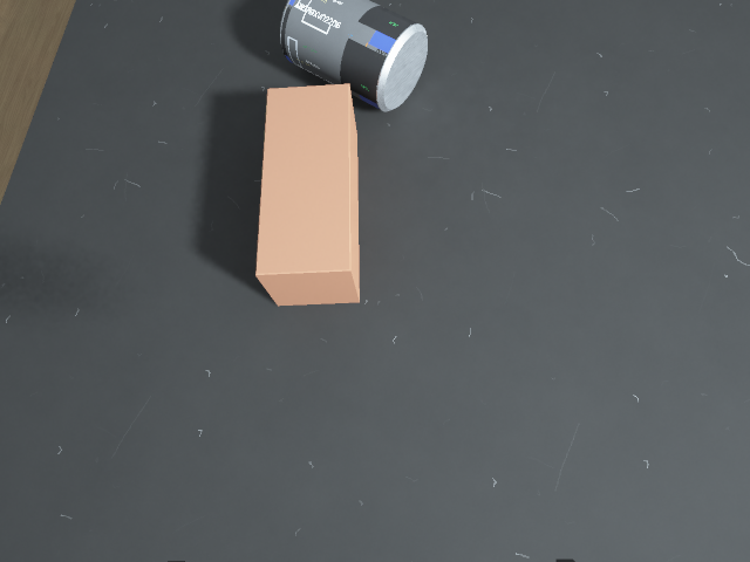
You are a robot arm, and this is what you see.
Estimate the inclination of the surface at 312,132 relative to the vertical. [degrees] 90 deg
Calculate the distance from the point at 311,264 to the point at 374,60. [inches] 7.0 inches
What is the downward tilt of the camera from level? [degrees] 69 deg
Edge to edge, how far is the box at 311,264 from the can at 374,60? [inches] 0.7 inches
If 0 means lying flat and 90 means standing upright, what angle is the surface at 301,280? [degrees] 90 deg
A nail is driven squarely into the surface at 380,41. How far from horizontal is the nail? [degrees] 70 deg
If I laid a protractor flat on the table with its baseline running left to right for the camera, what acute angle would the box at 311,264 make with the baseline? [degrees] 89 deg
